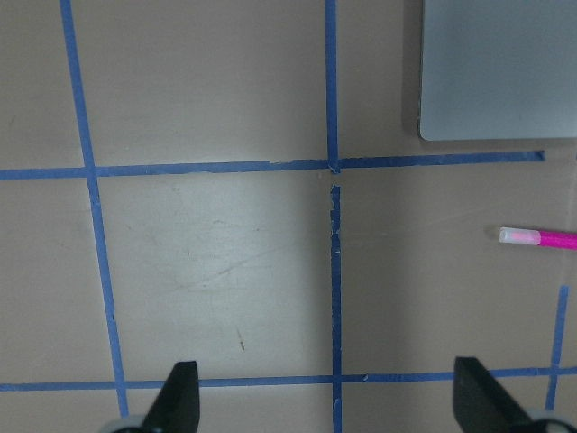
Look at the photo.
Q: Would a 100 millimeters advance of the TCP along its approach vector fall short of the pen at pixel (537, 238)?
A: Yes
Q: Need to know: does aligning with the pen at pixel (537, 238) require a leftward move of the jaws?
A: No
